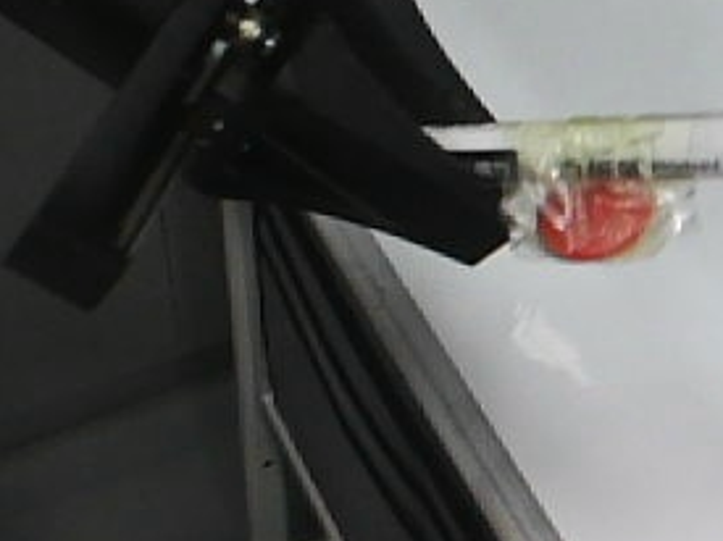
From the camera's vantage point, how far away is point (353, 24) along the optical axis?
0.302 meters

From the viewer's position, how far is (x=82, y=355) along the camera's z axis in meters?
1.355

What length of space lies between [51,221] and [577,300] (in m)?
0.264

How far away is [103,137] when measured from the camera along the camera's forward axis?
0.260 m

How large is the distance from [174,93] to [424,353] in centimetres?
26.3

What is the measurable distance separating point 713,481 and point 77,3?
0.260m

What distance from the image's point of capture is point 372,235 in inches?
21.89

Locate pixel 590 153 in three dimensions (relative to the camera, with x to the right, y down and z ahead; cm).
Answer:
(5.1, -2.6, 28.7)

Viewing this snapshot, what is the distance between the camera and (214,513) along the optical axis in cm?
144.7

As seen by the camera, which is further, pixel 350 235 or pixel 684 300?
pixel 350 235

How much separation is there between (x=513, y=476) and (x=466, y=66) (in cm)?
18.2

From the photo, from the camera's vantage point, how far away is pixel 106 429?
1.507 m

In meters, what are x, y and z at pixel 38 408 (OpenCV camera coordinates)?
(-0.330, 0.145, 1.393)

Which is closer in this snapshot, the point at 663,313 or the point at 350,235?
the point at 663,313

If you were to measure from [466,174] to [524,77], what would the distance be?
24.4 centimetres

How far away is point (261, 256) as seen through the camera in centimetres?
88.4

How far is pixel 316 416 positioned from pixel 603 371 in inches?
16.94

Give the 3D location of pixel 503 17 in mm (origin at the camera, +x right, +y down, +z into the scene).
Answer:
(60, -106, 550)

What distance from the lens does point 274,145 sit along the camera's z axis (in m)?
0.295

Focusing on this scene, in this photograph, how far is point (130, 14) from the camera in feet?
0.912
